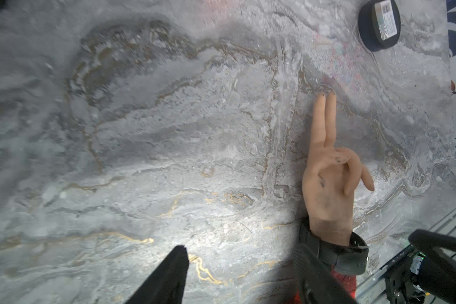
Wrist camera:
Toward the watch, the white label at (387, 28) must move in the image in this vertical direction: down.
versus the watch, the white label in camera depth: farther
The correct sideways move for the gripper to avoid the white label is to the left.
The watch is out of line with the gripper, and to fix that it must be moved in the image to the left.
